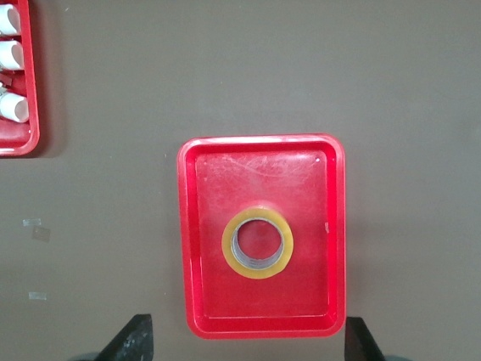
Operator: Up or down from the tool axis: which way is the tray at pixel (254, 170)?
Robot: up
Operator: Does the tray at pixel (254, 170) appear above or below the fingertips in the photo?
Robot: above
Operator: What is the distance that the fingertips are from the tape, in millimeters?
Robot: around 352 mm
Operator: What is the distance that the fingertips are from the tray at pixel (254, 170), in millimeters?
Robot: around 403 mm
